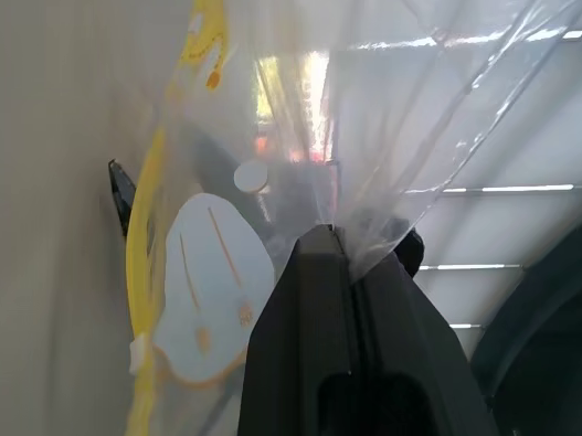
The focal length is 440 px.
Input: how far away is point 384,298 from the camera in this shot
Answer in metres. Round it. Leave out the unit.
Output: 0.07
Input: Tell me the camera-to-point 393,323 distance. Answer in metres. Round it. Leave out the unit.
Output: 0.07
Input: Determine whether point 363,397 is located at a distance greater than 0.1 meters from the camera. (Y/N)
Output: N
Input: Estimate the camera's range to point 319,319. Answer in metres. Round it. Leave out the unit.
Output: 0.07
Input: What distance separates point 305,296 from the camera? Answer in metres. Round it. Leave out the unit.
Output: 0.07
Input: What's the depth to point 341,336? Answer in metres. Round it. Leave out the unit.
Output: 0.06
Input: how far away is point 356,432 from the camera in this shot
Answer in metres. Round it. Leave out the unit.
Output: 0.07
